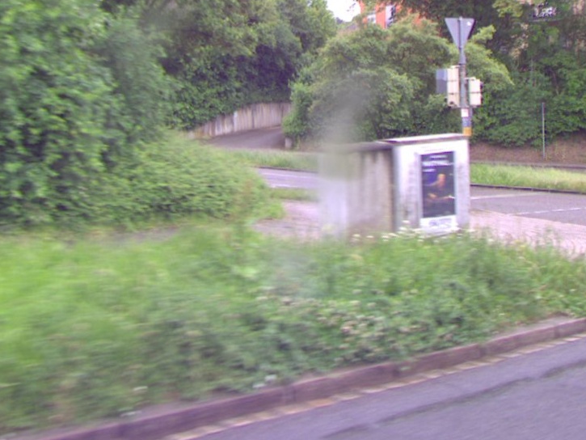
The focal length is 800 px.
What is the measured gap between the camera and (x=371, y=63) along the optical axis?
1308 inches

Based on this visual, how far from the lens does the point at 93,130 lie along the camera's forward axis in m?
10.3

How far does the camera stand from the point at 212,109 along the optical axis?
48669 millimetres

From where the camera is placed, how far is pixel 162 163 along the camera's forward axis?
1165cm

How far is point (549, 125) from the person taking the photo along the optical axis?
43.3 m

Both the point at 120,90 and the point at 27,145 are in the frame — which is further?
the point at 120,90

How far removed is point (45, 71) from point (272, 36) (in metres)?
40.4

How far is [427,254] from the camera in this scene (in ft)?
22.9

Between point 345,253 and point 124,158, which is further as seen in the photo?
point 124,158

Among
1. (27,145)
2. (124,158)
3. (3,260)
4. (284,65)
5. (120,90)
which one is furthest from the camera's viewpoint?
(284,65)

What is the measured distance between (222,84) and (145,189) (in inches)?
1547

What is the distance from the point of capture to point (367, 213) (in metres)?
8.05

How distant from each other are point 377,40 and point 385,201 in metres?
23.8

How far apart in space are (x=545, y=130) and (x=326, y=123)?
1158 cm

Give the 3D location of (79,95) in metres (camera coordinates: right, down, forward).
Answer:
(-2.77, -1.55, 10.11)

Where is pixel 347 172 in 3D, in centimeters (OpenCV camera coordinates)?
(51, -44, 780)

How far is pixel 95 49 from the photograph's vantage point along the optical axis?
1229 centimetres

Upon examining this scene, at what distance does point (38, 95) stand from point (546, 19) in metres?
38.5

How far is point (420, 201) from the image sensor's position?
8.49 meters

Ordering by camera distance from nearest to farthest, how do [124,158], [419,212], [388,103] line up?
[419,212] < [124,158] < [388,103]

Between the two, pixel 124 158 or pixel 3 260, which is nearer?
pixel 3 260

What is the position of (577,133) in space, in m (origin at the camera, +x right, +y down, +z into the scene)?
(14.98, -4.48, 43.82)

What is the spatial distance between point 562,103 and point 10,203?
1505 inches
